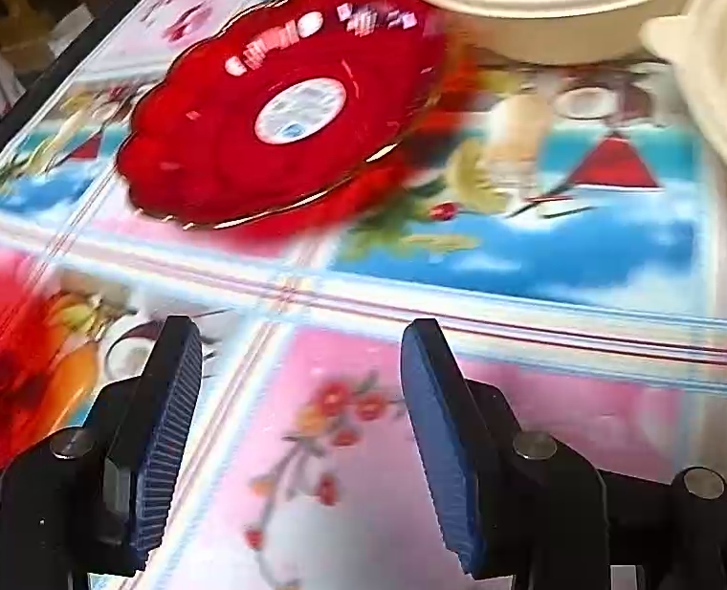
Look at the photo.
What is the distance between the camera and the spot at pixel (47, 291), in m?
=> 0.253 m
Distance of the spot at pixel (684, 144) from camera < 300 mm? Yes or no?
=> Yes
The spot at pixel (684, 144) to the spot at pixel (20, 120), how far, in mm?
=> 439 mm
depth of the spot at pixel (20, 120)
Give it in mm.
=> 387 mm
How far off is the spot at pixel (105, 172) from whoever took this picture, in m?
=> 0.296 m
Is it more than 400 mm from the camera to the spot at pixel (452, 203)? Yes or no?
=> No
